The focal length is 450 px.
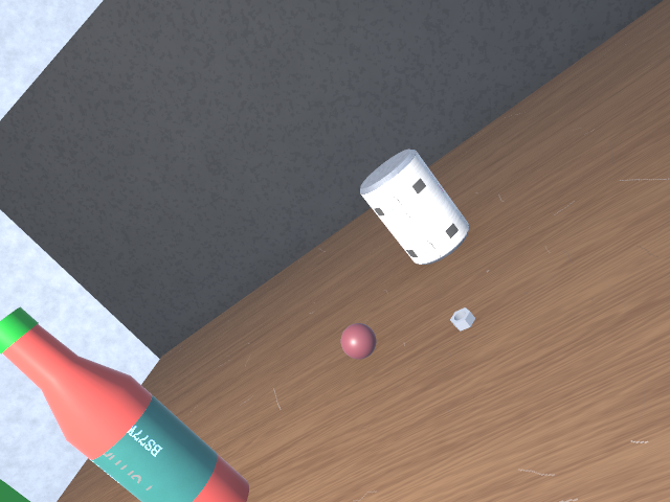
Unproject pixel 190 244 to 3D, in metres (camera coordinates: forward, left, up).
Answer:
(0.924, 0.296, 0.014)

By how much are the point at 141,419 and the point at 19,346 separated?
9.9cm

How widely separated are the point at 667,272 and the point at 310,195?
64.6 cm

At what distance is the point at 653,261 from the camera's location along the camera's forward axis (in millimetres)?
286

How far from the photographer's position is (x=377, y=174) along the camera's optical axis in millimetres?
491

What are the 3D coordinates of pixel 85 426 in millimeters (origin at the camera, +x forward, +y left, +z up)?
(320, 177, -124)

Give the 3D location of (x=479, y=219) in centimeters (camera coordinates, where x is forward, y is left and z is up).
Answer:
(50.3, -16.1, 3.5)

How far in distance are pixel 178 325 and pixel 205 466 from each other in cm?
69.6

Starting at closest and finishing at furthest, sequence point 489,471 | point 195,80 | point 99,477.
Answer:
point 489,471 < point 99,477 < point 195,80

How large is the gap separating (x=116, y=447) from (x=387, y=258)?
0.373m

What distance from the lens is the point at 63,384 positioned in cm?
32.3

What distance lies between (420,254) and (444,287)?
2.46 inches

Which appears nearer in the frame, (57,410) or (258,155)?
(57,410)

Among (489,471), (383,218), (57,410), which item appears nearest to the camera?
(489,471)

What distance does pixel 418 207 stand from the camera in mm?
462

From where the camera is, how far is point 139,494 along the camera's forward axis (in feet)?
1.117

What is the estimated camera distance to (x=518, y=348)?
0.999ft

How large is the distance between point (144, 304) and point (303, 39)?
25.36 inches

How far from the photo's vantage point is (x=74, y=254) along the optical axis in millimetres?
961

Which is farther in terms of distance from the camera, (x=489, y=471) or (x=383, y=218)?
(x=383, y=218)

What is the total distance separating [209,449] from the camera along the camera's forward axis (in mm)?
378

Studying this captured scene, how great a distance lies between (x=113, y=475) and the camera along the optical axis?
33.6 centimetres

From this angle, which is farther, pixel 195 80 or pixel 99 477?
pixel 195 80
